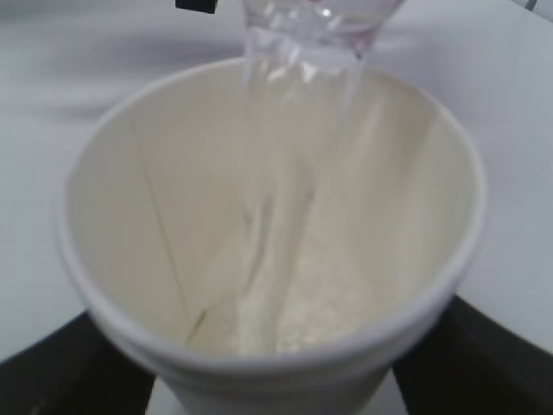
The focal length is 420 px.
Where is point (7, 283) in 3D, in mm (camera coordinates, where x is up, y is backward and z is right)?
(-36, -166, -105)

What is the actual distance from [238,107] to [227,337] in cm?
7.7

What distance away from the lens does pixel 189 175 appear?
106mm

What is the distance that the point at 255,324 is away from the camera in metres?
0.14

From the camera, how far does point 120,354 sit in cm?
8.2

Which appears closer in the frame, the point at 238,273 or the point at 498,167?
the point at 238,273

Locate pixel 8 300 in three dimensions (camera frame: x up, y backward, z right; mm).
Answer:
(-41, -161, -102)

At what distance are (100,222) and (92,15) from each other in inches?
12.79

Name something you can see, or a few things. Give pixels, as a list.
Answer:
- cup (267,251)

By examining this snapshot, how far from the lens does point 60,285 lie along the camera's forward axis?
0.17 metres

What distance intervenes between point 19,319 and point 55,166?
0.282ft

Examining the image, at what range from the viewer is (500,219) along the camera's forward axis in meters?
0.20

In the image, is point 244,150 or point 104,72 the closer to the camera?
point 244,150

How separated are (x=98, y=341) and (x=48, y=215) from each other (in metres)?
0.14

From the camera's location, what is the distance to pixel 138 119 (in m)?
0.09

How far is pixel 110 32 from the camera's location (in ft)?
1.06

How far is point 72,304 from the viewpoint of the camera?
16.0 cm

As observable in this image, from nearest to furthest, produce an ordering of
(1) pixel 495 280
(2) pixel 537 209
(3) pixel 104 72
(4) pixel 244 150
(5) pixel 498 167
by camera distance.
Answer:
(4) pixel 244 150 → (1) pixel 495 280 → (2) pixel 537 209 → (5) pixel 498 167 → (3) pixel 104 72
